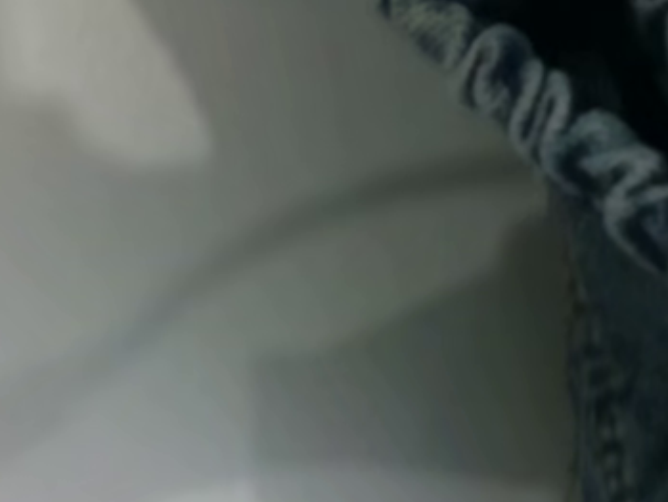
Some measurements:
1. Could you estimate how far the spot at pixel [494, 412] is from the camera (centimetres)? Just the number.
21.0
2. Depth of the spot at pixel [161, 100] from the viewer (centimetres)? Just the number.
18.2
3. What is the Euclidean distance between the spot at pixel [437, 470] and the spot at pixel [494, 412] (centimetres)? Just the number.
1.5
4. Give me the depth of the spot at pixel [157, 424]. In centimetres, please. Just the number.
18.9
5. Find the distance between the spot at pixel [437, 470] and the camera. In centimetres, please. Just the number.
20.9
